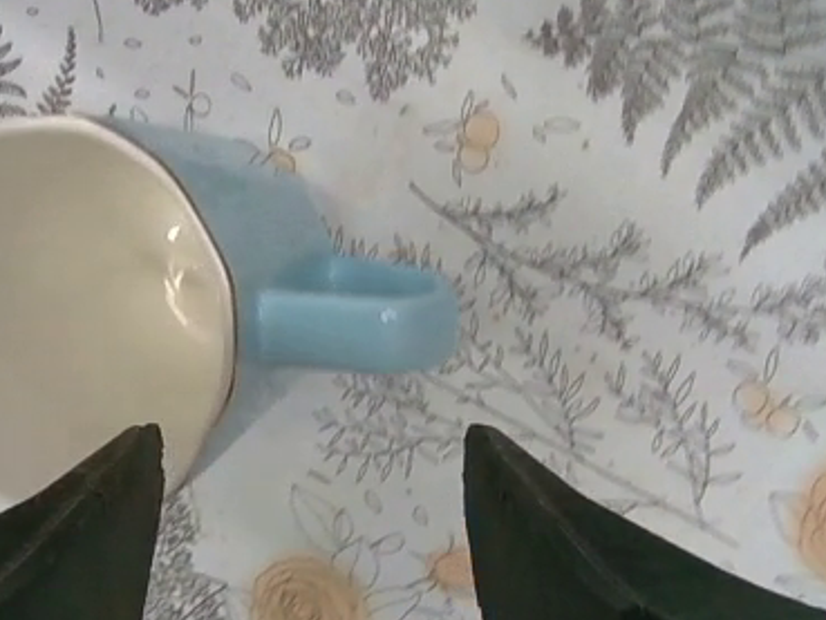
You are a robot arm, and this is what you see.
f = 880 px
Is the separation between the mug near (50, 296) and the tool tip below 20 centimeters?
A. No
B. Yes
B
